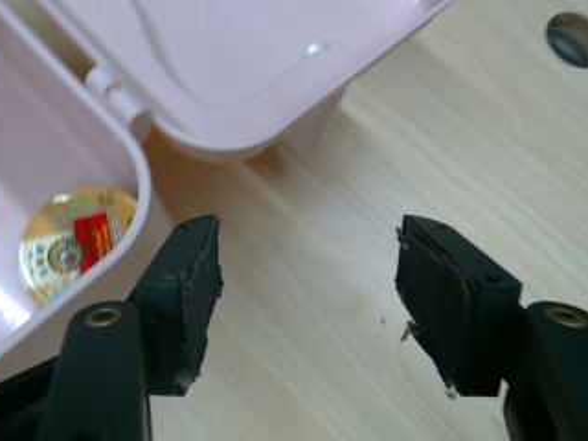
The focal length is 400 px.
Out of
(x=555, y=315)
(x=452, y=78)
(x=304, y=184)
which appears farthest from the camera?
(x=452, y=78)

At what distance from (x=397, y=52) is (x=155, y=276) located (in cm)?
26.8

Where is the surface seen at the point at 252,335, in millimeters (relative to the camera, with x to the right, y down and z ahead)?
(-23, 64, 223)

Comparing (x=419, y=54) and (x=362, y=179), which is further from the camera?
(x=419, y=54)

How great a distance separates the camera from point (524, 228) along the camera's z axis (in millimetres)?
262

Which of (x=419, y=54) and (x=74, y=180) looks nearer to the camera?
(x=74, y=180)

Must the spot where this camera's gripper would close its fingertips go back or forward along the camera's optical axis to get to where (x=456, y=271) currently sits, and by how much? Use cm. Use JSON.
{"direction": "back", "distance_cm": 3.8}

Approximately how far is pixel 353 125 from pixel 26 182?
0.670ft

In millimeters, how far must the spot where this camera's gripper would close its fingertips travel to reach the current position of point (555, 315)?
61

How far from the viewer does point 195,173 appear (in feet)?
0.80

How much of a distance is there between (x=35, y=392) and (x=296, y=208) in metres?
0.19

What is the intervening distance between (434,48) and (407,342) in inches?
8.09

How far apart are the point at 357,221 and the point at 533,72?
0.18 meters

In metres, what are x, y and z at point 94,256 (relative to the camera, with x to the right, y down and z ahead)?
(-0.100, 0.018, 0.196)

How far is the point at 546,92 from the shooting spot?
0.29 meters

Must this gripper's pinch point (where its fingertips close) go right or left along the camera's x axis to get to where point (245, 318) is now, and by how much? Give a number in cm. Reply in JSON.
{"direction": "left", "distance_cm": 3.1}

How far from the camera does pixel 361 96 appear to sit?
272 mm

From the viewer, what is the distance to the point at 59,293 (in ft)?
0.62

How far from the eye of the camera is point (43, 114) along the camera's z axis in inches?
9.34

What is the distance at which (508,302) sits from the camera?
6.9 cm

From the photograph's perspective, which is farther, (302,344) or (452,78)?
(452,78)

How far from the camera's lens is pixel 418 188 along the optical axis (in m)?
0.26

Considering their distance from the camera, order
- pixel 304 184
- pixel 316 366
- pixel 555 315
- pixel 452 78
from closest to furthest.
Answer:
1. pixel 555 315
2. pixel 316 366
3. pixel 304 184
4. pixel 452 78

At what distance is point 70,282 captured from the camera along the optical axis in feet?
0.63

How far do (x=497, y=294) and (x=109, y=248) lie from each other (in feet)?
0.60

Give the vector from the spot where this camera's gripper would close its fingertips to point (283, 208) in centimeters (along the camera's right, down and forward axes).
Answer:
(-1.0, -1.4, 13.2)

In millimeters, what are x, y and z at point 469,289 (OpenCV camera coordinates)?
(31, 12, 71)
